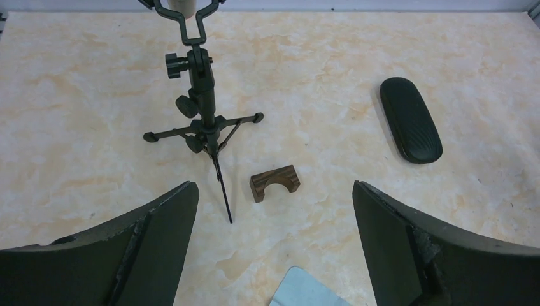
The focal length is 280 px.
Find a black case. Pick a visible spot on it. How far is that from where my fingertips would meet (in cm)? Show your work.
Where the fingertips would meet: at (274, 189), depth ≈ 14.9 cm
Black case: at (413, 129), depth ≈ 42.5 cm
Forward = object depth − fingertip depth = 42.5 − 14.9 = 27.6 cm
Right of the fingertips ≈ 21.6 cm
Down from the fingertips ≈ -5.7 cm
Distance = √(forward² + right² + down²) = √(27.6² + 21.6² + (-5.7)²) = 35.5 cm
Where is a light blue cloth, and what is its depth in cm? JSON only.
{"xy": [300, 291], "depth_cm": 33.2}
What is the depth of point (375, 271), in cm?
11.6
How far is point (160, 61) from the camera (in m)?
0.46
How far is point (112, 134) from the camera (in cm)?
38.9
